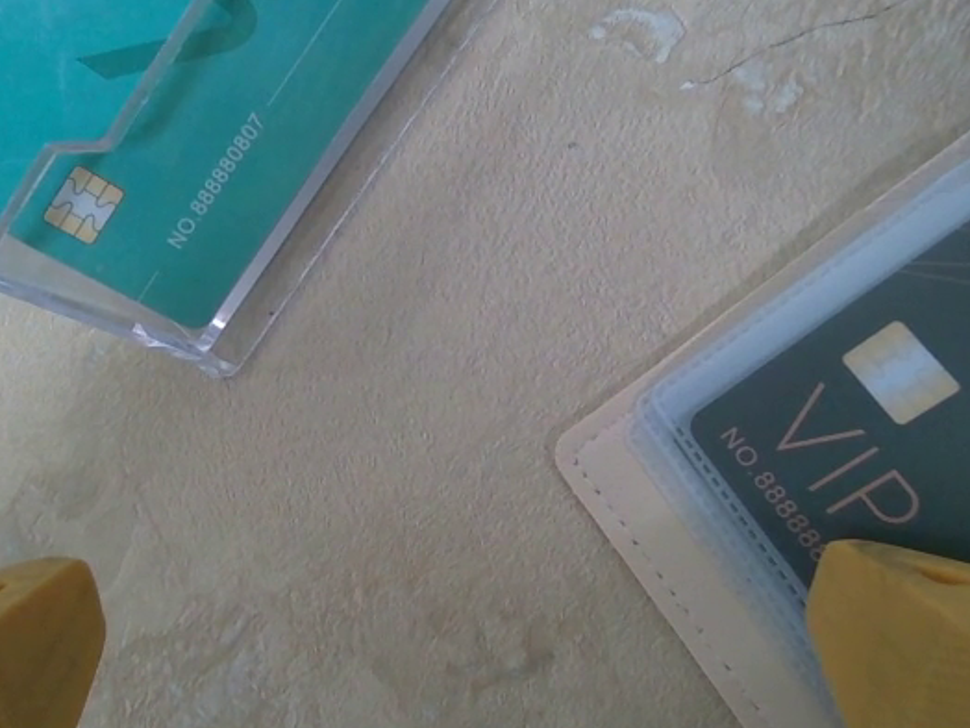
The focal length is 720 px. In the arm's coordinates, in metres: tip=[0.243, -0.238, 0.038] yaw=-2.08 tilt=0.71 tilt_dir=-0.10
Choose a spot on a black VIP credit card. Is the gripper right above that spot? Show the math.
Black VIP credit card: pixel (893, 428)
Going straight down, the gripper lands at: (501, 556)
Offset right in the picture ≈ 0.056 m
Offset up in the picture ≈ 0.020 m
Picture right, in the arm's axes = (cos(yaw), sin(yaw)) = (cos(-2.08), sin(-2.08)) = (-0.487, -0.873)
Picture up, in the arm's axes = (-sin(yaw), cos(yaw)) = (0.873, -0.487)
Move = offset right × picture right + offset up × picture up = 0.056 × (-0.487, -0.873) + 0.020 × (0.873, -0.487) = (-0.010, -0.059) m
Goal = tip + move = (0.243, -0.238) + (-0.010, -0.059) = (0.233, -0.297) m
Distance to move = √((-0.010)² + (-0.059)²) = 0.060 m
Lined up (within 0.02 m)? 0.060 ≥ 0.02, so no
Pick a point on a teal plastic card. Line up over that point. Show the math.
Teal plastic card: pixel (161, 219)
Going straight down, the gripper lands at: (501, 556)
Offset right in the picture ≈ -0.053 m
Offset up in the picture ≈ 0.056 m
Picture right, in the arm's axes = (cos(yaw), sin(yaw)) = (cos(-2.08), sin(-2.08)) = (-0.487, -0.873)
Picture up, in the arm's axes = (-sin(yaw), cos(yaw)) = (0.873, -0.487)
Move = offset right × picture right + offset up × picture up = -0.053 × (-0.487, -0.873) + 0.056 × (0.873, -0.487) = (0.075, 0.019) m
Goal = tip + move = (0.243, -0.238) + (0.075, 0.019) = (0.318, -0.219) m
Distance to move = √(0.075² + 0.019²) = 0.077 m
Lined up already (within 0.02 m)? 0.077 ≥ 0.02, so no
